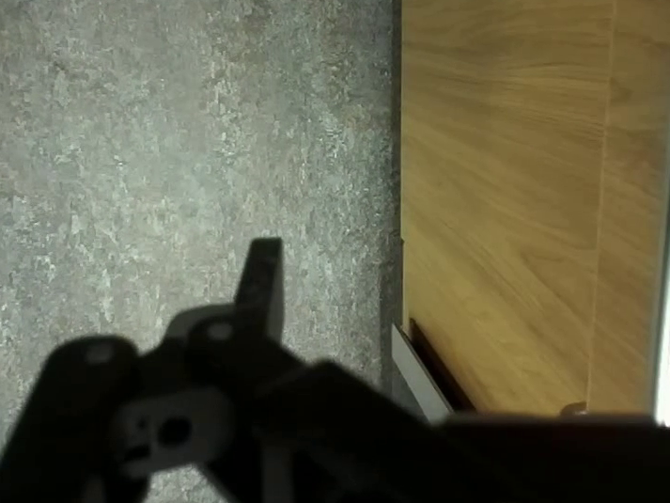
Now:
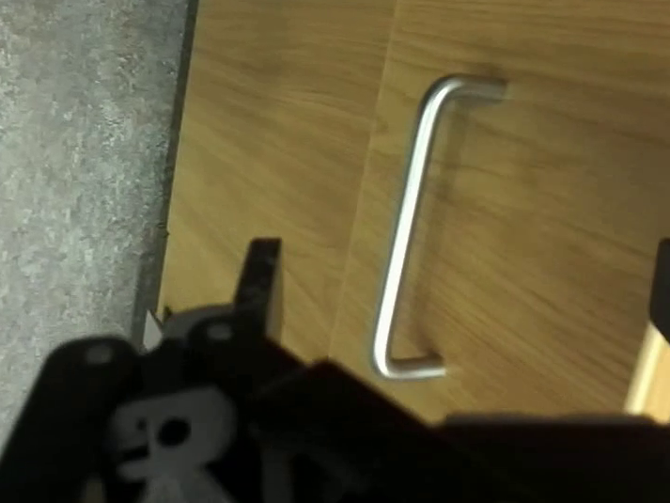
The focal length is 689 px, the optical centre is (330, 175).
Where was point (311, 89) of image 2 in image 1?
[540, 63]
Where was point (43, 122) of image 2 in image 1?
[268, 143]
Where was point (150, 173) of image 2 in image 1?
[378, 180]
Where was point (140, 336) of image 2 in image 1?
[386, 347]
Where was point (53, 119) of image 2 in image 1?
[277, 139]
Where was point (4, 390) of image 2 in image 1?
hidden
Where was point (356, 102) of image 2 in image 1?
[600, 67]
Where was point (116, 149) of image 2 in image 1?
[341, 159]
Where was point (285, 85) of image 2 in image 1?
[507, 63]
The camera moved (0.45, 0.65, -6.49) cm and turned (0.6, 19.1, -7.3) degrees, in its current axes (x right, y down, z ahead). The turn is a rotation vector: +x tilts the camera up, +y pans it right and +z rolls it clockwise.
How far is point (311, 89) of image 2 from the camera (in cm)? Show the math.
Same point in image 1: (540, 63)
Lens distortion: small
Without the rotation = (540, 63) rotated by (-0.6, -19.1, 7.3) degrees = (316, 87)
Disparity in x = 316 − 311 = 5 px, too small to triangulate
Estimated depth ≈ 56.2 cm
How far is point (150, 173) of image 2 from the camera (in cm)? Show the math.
Same point in image 1: (378, 180)
Lens distortion: small
Without the rotation = (378, 180) rotated by (-0.6, -19.1, 7.3) degrees = (143, 179)
Disparity in x = 143 − 150 = -7 px, too small to triangulate
Estimated depth ≈ 97.6 cm
